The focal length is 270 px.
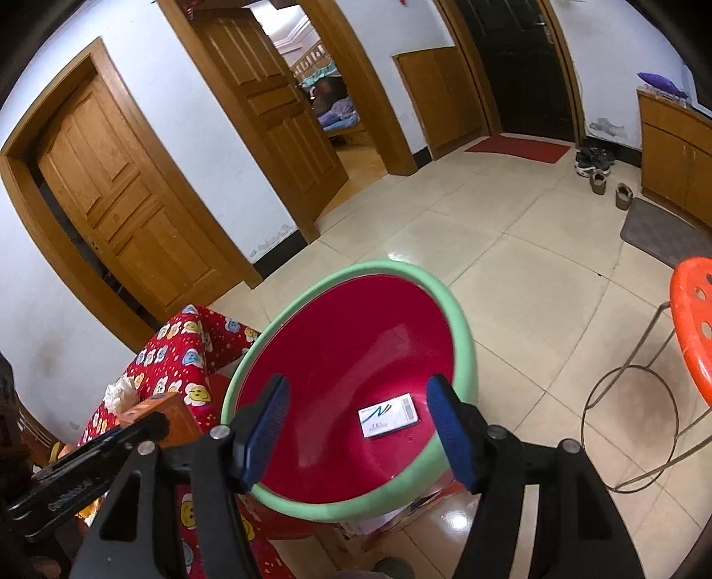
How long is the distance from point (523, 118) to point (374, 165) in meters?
1.43

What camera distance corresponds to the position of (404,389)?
16.05 inches

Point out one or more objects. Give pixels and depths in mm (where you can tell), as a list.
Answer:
- orange stool (694, 320)
- tiled floor (512, 267): 875 mm
- small white card packet (388, 414): 398 mm

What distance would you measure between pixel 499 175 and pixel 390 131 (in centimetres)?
79.1

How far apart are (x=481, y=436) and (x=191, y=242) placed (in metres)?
1.80

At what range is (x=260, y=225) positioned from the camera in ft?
4.71

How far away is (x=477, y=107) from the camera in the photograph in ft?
5.53

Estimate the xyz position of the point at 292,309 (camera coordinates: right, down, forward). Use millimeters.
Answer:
(-76, -1, 315)

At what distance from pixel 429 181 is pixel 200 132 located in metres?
1.40

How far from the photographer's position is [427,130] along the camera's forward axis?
163.9cm

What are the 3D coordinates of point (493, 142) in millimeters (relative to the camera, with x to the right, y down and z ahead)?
(1103, -1347, 1694)

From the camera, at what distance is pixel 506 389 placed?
0.62 metres

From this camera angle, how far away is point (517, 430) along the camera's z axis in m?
0.53

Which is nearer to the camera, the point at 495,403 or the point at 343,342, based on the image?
the point at 343,342

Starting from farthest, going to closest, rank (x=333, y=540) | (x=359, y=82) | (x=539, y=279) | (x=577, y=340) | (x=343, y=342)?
1. (x=359, y=82)
2. (x=539, y=279)
3. (x=577, y=340)
4. (x=333, y=540)
5. (x=343, y=342)

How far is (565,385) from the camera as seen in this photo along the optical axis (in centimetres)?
53.3

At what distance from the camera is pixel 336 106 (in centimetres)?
321.6

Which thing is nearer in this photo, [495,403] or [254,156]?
[495,403]
